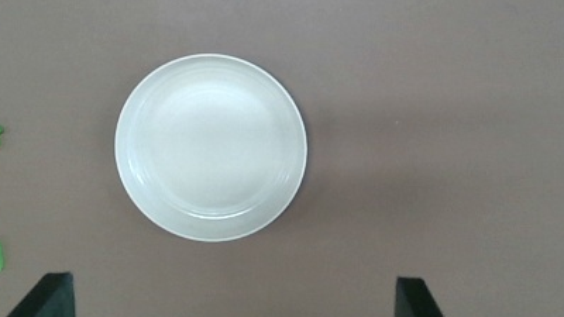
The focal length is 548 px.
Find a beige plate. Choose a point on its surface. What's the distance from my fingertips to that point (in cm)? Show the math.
Where the fingertips would meet: at (240, 288), depth ≈ 16.4 cm
Beige plate: at (209, 147), depth ≈ 58.4 cm
Ahead = object depth - fingertip depth = 58.4 - 16.4 = 42.0 cm
Right of the fingertips ≈ -6.0 cm
Down from the fingertips ≈ 0.2 cm
Total distance = √(ahead² + right² + down²) = √(42.0² + (-6.0)² + 0.2²) = 42.4 cm
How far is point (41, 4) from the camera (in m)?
0.576
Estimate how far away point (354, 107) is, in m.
0.579
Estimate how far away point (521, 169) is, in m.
0.580
